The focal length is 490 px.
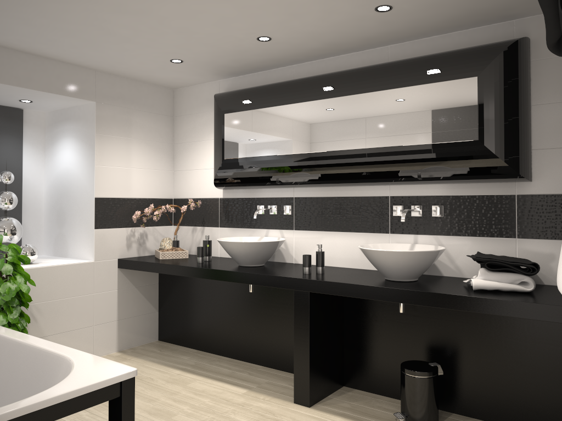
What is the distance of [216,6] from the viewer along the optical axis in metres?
2.91

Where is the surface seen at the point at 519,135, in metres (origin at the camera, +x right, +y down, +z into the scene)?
(1.44, -0.36, 2.94)

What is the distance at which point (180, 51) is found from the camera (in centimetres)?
376

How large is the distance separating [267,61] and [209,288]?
2065mm

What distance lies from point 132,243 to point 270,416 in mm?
2217

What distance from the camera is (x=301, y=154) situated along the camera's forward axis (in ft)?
12.3

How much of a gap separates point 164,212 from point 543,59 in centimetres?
352

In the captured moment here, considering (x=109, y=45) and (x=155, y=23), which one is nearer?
(x=155, y=23)

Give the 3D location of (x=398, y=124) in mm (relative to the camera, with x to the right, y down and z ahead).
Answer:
(794, -474, 3295)

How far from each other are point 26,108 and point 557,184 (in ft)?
14.6

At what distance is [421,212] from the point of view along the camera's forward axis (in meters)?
3.44

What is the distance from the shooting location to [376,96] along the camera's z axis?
339 cm

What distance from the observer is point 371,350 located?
11.4 feet

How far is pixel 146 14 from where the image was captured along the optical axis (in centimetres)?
304

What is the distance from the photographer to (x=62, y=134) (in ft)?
15.0

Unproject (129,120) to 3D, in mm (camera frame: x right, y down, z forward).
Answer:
(-1418, -697, 4562)

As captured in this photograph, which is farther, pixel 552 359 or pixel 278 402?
pixel 278 402

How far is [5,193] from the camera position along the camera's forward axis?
13.4 ft

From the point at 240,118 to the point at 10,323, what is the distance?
2320mm

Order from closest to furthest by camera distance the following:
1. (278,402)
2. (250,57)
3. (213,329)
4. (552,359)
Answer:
(552,359), (278,402), (250,57), (213,329)

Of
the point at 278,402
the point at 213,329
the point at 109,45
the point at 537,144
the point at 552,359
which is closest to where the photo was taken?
the point at 552,359

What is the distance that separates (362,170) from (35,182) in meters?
3.18

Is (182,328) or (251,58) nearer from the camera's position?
(251,58)
